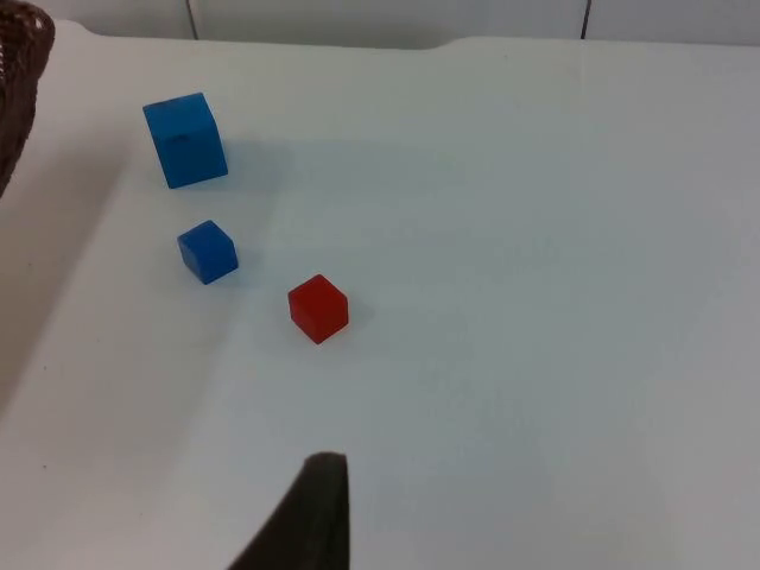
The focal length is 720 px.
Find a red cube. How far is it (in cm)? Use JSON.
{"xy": [318, 310], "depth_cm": 47.3}
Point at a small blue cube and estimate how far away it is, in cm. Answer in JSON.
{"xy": [209, 252], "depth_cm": 51.1}
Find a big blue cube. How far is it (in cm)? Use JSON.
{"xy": [184, 140], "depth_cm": 56.8}
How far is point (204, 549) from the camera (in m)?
0.399
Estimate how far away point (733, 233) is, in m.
0.542
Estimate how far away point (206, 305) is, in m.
0.513
